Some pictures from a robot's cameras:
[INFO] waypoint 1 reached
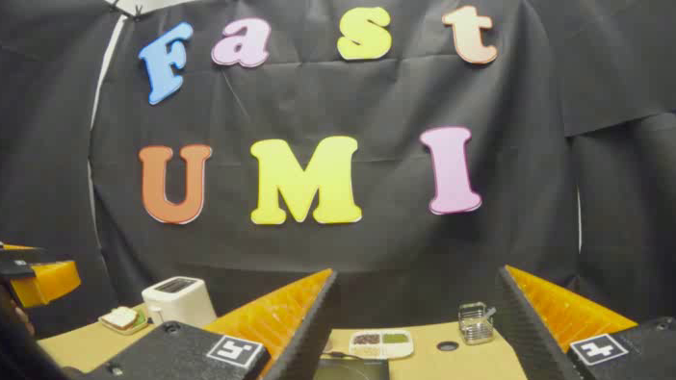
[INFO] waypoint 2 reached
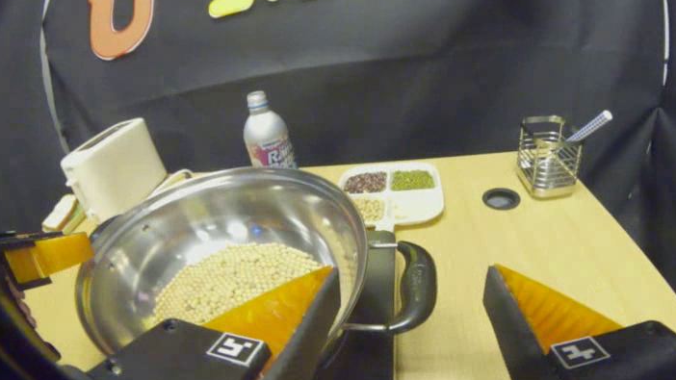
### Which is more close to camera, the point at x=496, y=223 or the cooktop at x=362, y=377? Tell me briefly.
The cooktop at x=362, y=377 is nearer the lens.

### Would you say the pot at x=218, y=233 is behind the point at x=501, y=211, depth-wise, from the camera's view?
no

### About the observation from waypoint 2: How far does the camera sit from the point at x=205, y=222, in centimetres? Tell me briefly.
Somewhere near 31.6 centimeters.

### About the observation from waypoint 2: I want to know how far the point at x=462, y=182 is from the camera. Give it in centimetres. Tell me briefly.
Depth: 44.7 centimeters.

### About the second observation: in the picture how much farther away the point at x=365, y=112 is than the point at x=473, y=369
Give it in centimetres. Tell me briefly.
43.2 centimeters behind.

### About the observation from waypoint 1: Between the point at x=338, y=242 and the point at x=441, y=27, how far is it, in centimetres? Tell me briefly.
It's about 97.6 centimeters.

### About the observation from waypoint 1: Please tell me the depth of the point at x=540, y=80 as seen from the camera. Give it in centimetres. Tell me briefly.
It's roughly 86.7 centimeters from the lens.

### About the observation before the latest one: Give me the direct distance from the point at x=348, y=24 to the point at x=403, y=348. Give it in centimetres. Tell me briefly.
It's about 125.0 centimeters.

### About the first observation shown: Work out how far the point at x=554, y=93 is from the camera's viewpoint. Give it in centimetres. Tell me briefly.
About 85.0 centimeters.

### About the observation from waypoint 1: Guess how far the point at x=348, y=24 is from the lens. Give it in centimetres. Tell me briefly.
Roughly 105.3 centimeters from the viewpoint.

